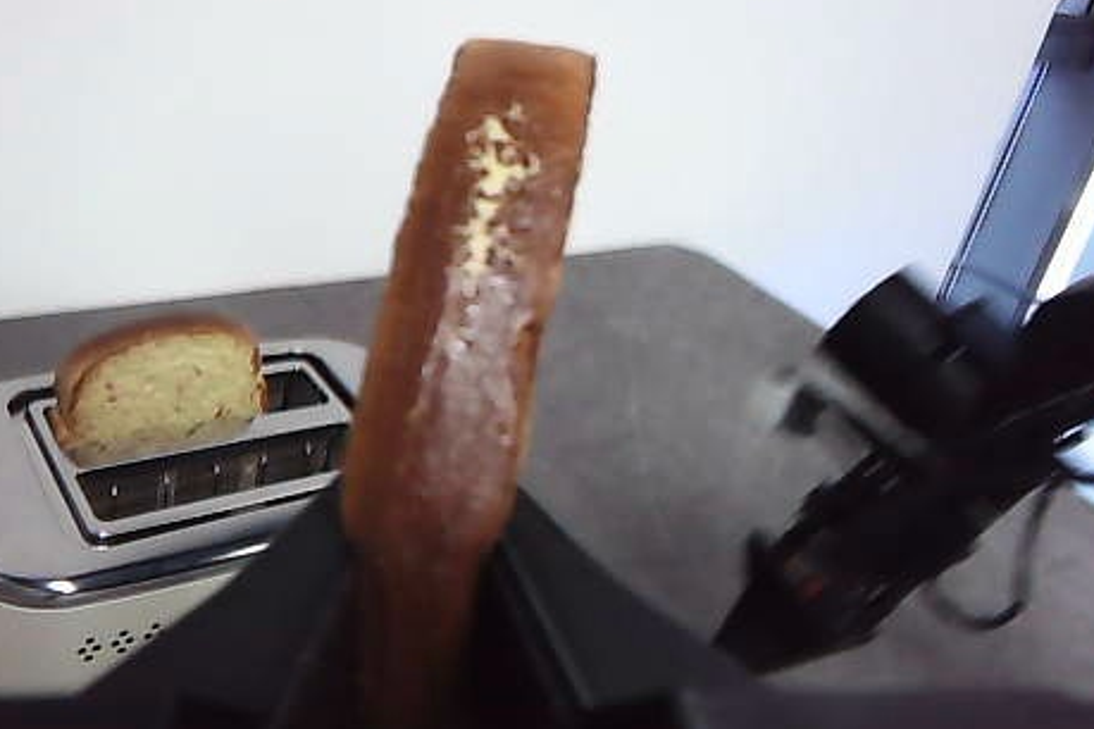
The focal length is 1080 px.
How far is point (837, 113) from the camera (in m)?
1.44
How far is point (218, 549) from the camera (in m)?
0.46
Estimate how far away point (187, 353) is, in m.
0.53
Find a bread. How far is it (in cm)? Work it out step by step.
Pixel: (470, 387)
Endpoints: (354, 424), (524, 452)
Apparent size = √((524 - 354)² + (452 - 424)²) = 172 px
True size ≈ 1.6 cm
Distance = focal length × true size / apparent size = 1080 × 1.6 / 172 = 10.0 cm
